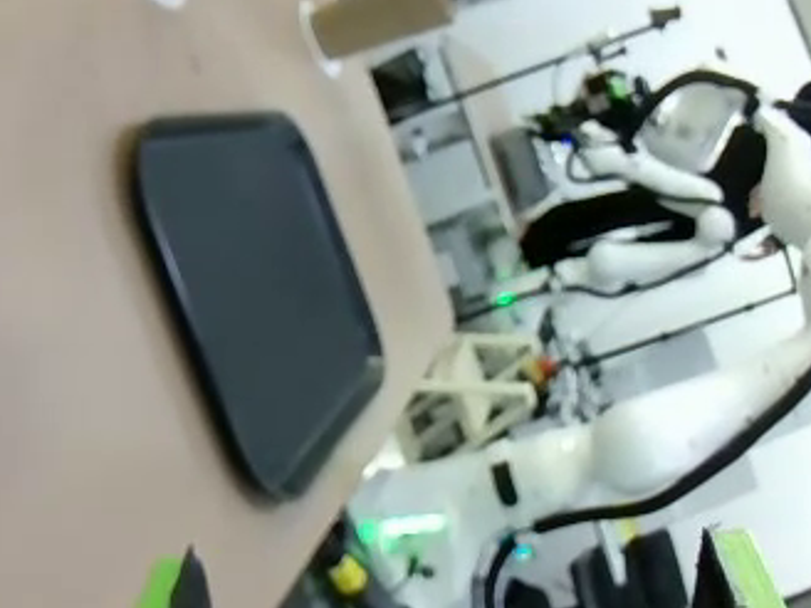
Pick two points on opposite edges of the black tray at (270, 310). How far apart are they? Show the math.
Actual span ≈ 26.5 cm
Edges: (198, 116), (327, 458)
Span in the image = √((327 - 198)² + (458 - 116)²) = 366 px
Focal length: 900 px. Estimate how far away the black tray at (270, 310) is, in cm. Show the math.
Depth = focal length × actual span / span in the image = 900 × 26.5 / 366 = 65.2 cm
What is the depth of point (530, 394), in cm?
210.0
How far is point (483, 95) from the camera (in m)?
2.512
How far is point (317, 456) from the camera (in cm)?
63.9
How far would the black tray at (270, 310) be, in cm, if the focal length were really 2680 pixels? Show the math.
Depth = focal length × actual span / span in the image = 2680 × 26.5 / 366 = 194.0 cm
